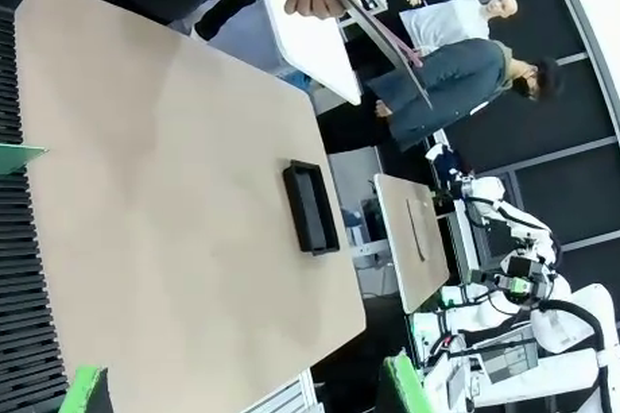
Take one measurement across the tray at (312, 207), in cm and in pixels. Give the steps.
True span ≈ 19.1 cm
Edge pixels: (298, 160), (321, 252)
Span in the image = sqrt((321 - 298)^2 + (252 - 160)^2) = 95 px
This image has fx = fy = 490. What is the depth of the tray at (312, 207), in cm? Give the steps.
Depth = focal length * true span / span in the image = 490 * 19.1 / 95 = 98.5 cm
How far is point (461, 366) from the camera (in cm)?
254.6
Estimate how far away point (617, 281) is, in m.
3.801
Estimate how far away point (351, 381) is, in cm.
214.9
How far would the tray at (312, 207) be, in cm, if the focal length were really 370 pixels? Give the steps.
Depth = focal length * true span / span in the image = 370 * 19.1 / 95 = 74.4 cm
